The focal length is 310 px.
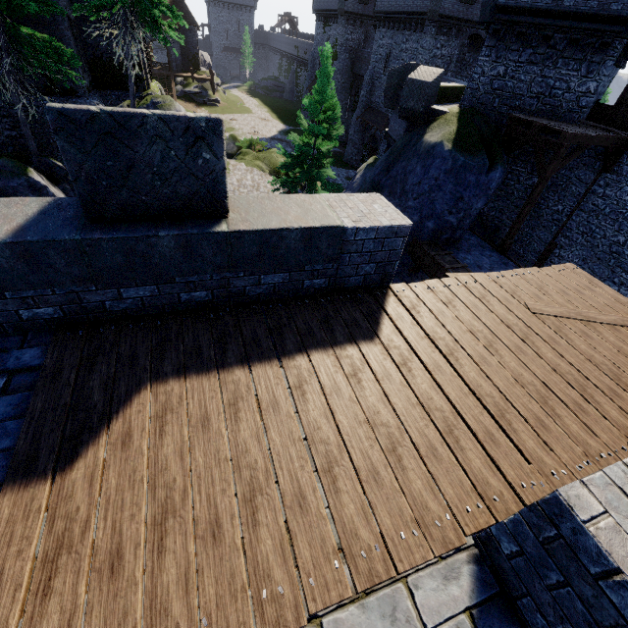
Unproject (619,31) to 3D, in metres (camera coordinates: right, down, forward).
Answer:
(10.78, -9.95, 11.07)

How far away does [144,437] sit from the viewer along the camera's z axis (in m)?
2.62

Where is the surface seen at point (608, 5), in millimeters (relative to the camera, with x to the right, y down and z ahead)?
(10249, -10726, 10914)

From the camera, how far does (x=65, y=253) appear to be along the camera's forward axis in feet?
9.59

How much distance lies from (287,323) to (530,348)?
3.13 metres

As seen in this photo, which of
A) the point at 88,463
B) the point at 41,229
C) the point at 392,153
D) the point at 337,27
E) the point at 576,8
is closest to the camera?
the point at 88,463

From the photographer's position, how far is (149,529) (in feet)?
7.12

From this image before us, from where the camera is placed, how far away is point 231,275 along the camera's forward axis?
3.68 metres

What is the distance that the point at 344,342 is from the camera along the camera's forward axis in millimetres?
3707

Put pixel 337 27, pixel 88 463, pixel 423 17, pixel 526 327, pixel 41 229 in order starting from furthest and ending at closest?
pixel 337 27
pixel 423 17
pixel 526 327
pixel 41 229
pixel 88 463

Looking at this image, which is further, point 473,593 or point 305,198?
point 305,198

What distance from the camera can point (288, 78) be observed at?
67000 millimetres

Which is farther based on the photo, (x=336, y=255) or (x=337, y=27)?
(x=337, y=27)

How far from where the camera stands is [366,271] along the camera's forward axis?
14.3 feet

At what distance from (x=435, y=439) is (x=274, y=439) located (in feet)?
4.90

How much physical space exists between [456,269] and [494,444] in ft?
37.8

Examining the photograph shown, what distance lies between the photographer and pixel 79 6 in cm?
1390

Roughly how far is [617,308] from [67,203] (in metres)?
7.68

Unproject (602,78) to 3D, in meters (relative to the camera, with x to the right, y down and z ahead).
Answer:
(11.12, -9.08, 12.09)

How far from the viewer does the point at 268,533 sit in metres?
2.24

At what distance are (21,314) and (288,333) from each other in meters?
2.73

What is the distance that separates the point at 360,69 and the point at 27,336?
51850mm

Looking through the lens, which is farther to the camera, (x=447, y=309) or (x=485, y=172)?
(x=485, y=172)
